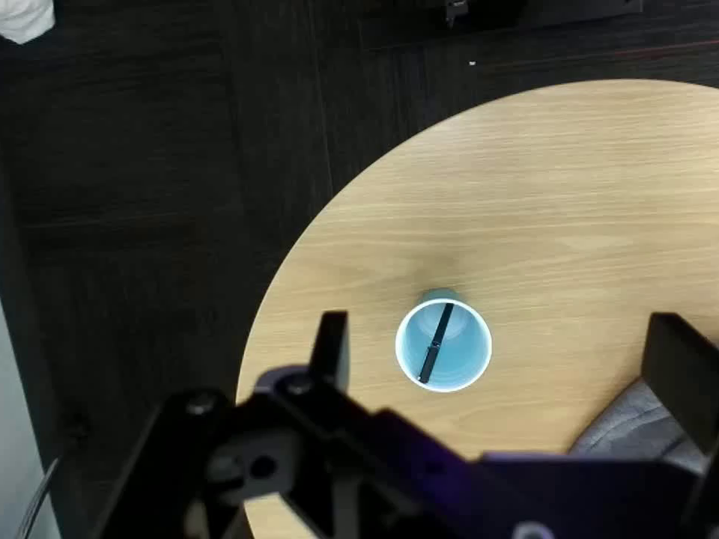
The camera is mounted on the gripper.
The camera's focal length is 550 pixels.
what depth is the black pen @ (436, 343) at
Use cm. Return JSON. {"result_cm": 58.7}
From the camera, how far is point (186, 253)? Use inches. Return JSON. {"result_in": 55.9}
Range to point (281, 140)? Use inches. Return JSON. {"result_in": 52.7}
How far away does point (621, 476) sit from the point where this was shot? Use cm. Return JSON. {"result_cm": 8.9}
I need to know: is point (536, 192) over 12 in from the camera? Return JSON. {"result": true}
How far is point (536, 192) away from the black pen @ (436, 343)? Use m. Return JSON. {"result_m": 0.207}
